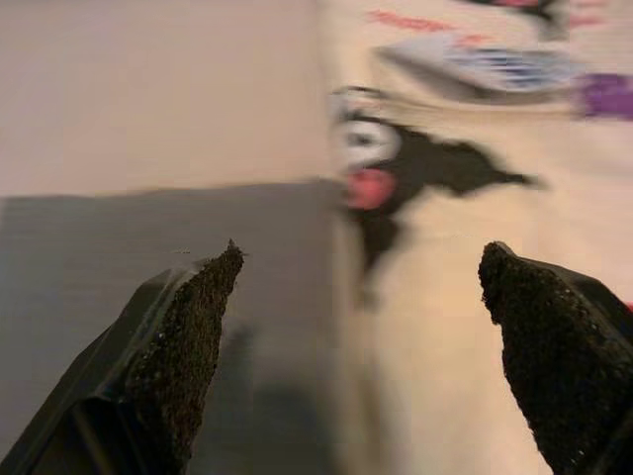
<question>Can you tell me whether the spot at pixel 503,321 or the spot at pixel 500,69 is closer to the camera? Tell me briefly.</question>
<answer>The spot at pixel 503,321, I think.</answer>
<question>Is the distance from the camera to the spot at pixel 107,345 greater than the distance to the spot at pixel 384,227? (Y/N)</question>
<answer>N</answer>
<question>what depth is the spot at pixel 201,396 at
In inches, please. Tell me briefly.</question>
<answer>3.3 in.</answer>
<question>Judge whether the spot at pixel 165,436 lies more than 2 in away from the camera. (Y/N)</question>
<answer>Y</answer>
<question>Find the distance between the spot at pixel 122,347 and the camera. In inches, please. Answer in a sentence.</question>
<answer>I'd estimate 2.5 in.</answer>
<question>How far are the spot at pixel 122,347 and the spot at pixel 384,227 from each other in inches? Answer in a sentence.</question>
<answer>They're about 11.4 in apart.</answer>
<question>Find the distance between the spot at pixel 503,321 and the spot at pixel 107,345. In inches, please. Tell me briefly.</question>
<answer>About 3.4 in.</answer>
